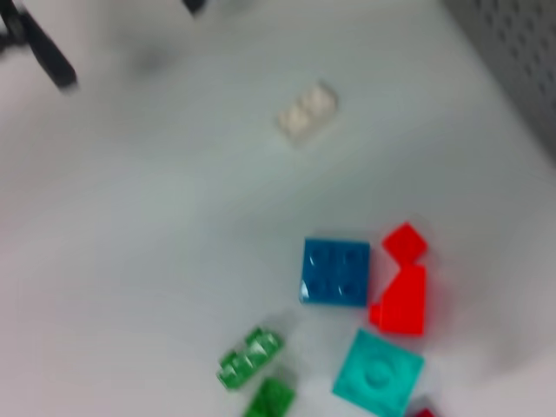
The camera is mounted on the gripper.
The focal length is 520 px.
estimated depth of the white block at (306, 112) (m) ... 0.28
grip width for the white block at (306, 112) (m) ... 0.02
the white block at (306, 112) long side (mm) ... 37
